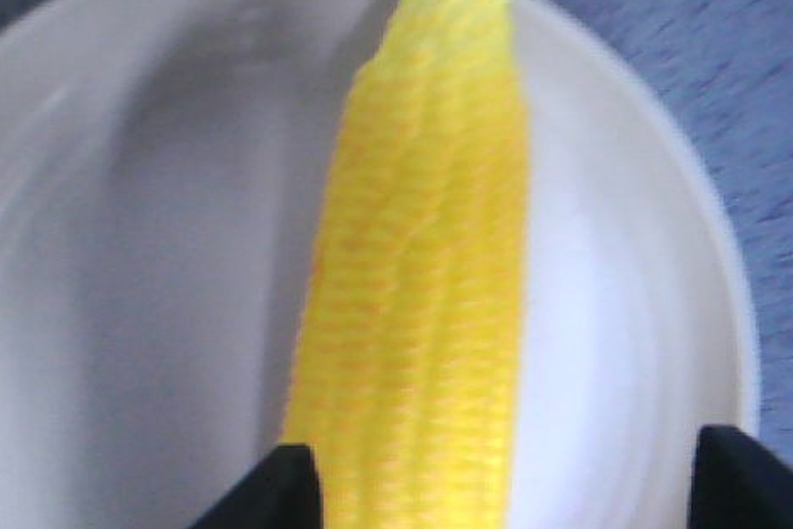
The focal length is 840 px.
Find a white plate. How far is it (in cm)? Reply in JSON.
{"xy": [158, 107], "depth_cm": 18.8}
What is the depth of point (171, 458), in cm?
19.0
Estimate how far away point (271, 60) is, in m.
0.19
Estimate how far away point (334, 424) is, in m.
0.16
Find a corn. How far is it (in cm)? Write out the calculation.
Location: (407, 350)
Endpoints: (306, 309), (519, 326)
Size in the image = sqrt((519 - 306)^2 + (326 - 309)^2) = 214 px
Physical size ≈ 4.3 cm
Depth = focal length * physical size / size in the image = 840 * 4.3 / 214 = 16.9 cm
